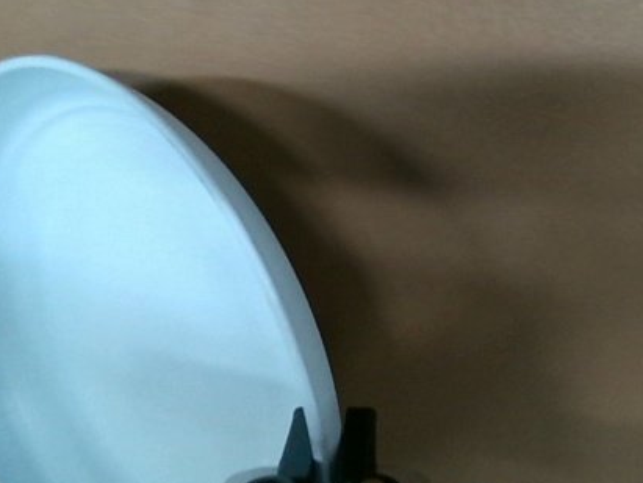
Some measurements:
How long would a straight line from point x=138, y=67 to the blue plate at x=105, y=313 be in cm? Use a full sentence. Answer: The 3D distance between point x=138, y=67 and the blue plate at x=105, y=313 comes to 8.8 centimeters.
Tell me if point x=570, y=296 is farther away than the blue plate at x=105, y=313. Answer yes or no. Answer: no
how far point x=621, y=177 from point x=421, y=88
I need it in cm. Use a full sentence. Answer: The 3D distance between point x=621, y=177 and point x=421, y=88 comes to 5.4 centimeters.
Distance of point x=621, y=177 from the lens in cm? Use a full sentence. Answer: The camera sees point x=621, y=177 at a depth of 13.6 centimeters.
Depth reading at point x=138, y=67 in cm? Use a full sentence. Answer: In this image, the depth of point x=138, y=67 is roughly 19.7 centimeters.
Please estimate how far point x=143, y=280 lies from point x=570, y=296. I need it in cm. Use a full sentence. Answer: Going straight from point x=143, y=280 to point x=570, y=296 covers 13.9 centimeters.
